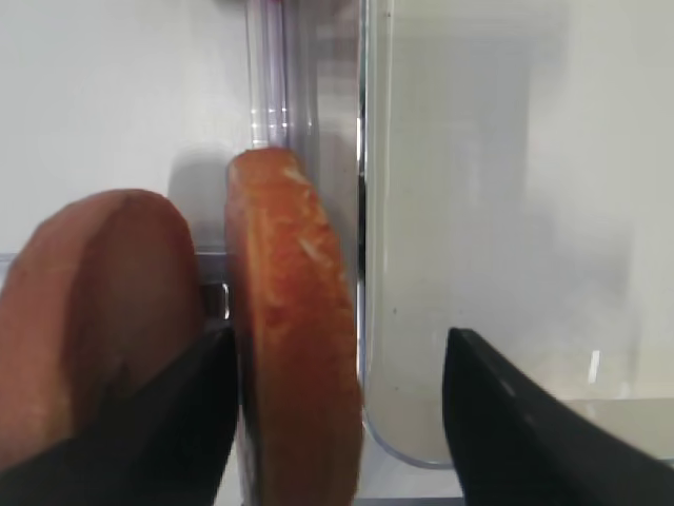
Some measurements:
> Guess how far the point at (194, 209) is from the lens.
About 178 mm from the camera.
> Looking at this photo, is the point at (140, 322) farther from the camera than the point at (200, 435)?
yep
> depth from camera for the point at (467, 133)
Close to 173 mm.
> Of the point at (650, 31) and the point at (64, 275), which has the smaller depth?
The point at (64, 275), I think.
> Distance, the point at (467, 133) to the point at (404, 177)?
~25 mm
> Could you estimate how far the point at (404, 177) is from the camera?
That's 176 mm.
> Using depth, how far is the point at (64, 275) from the point at (194, 209)?
Around 84 mm.
> How distant is the point at (650, 31) from the point at (200, 435)?
Roughly 175 mm.
